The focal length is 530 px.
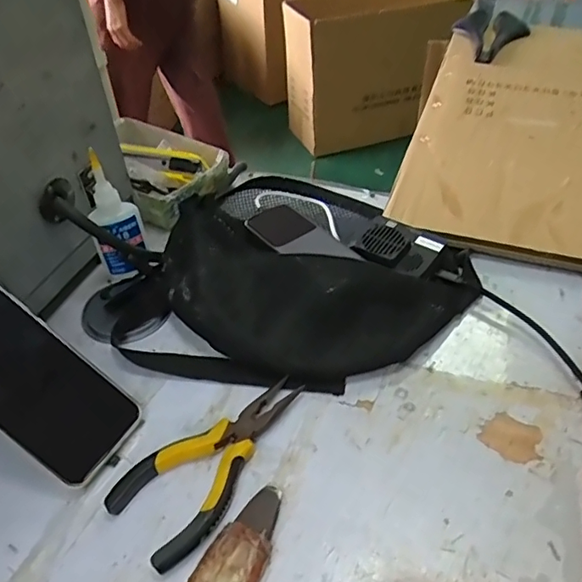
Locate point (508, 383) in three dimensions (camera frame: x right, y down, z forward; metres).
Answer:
(0.173, 0.074, 0.422)

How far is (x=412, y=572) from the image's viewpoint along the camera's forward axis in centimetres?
32.3

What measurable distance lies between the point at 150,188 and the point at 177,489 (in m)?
0.337

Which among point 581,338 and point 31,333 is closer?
point 31,333

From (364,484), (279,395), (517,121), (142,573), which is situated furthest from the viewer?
(517,121)

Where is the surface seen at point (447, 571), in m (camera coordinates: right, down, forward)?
(0.096, 0.171, 0.324)

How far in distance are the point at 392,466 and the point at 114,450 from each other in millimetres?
203

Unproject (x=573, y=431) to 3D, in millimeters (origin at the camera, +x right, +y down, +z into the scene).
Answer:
(208, 103, 388)

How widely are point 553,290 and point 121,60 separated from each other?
1.449 metres

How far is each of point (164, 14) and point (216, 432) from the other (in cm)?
162.6

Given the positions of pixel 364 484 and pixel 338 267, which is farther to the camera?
pixel 338 267

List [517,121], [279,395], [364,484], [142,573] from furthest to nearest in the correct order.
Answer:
[517,121]
[279,395]
[364,484]
[142,573]

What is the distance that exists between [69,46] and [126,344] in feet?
0.859

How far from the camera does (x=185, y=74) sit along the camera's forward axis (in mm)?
1780

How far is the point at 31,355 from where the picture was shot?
0.389m

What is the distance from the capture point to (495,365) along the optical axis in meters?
0.433

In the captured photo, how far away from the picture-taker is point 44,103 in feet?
1.436

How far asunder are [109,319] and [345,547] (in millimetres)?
285

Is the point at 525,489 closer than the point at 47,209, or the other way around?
the point at 525,489

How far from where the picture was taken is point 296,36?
2.121 meters

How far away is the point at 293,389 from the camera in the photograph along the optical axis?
42.7 centimetres

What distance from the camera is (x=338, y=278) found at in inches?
17.29

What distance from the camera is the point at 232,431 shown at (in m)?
0.389
